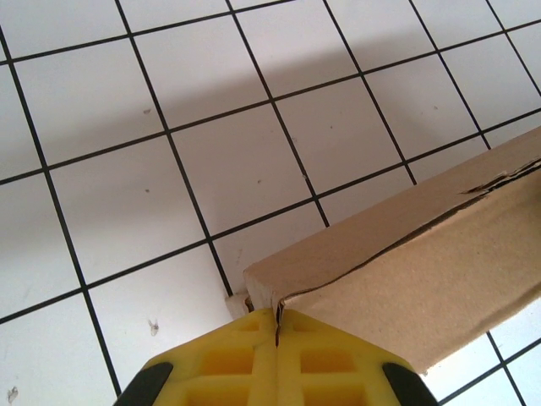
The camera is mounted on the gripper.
Now find how far the spot at (136, 146) is from the spot at (418, 78).
1: 0.288 m
2: 0.159 m
1

Check whether the spot at (62, 98) lies at a greater depth than the spot at (98, 386).
1: Yes
2: No
1

Work out how much farther the spot at (157, 306) lies from the camera than the spot at (291, 342) does.
1: 0.184 m
2: 0.318 m
3: 0.106 m
4: 0.551 m
1

Using depth, how far is the spot at (291, 342) from the spot at (157, 306)?
1: 0.211 m
2: 0.116 m
1

For this image, determine the depth of the spot at (136, 146).
1: 0.507 m
2: 0.919 m
3: 0.154 m
4: 0.280 m
4

Please tell me the depth of the spot at (385, 179) as seen from the camera.
1: 0.468 m
2: 0.314 m
2

